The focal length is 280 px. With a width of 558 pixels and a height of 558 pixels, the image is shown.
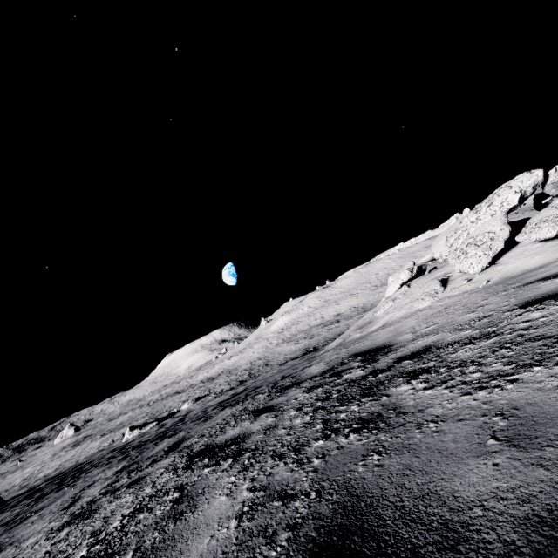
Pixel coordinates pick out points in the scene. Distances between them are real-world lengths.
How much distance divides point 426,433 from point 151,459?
5.61m

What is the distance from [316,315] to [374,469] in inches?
2563

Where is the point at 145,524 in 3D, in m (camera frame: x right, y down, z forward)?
(-1.02, 1.87, 2.12)

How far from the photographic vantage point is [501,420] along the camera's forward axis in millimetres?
1335

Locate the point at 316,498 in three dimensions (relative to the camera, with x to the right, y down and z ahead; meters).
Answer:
(0.19, 1.12, 1.42)

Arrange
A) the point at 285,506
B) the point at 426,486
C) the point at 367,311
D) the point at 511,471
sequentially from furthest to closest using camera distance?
the point at 367,311, the point at 285,506, the point at 426,486, the point at 511,471

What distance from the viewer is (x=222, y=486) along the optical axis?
7.02ft

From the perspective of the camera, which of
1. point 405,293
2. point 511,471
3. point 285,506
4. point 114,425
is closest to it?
point 511,471

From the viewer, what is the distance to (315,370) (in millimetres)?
5480

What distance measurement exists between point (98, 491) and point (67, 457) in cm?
5650

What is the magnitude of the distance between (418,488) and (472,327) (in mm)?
2326

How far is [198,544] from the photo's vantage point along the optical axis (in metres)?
1.52

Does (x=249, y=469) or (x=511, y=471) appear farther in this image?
(x=249, y=469)

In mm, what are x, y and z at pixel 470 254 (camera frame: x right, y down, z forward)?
(4014, -521, 5852)

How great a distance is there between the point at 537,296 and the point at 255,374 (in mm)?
32980

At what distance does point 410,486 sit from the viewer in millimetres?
1195

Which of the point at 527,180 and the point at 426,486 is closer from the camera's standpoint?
the point at 426,486

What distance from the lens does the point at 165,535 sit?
1.79 m

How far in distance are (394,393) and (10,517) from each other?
11.6 metres

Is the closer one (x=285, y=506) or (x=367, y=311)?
(x=285, y=506)

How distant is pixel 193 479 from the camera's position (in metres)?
2.63

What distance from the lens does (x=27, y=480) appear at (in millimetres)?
40156

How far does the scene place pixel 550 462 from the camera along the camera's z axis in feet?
3.23
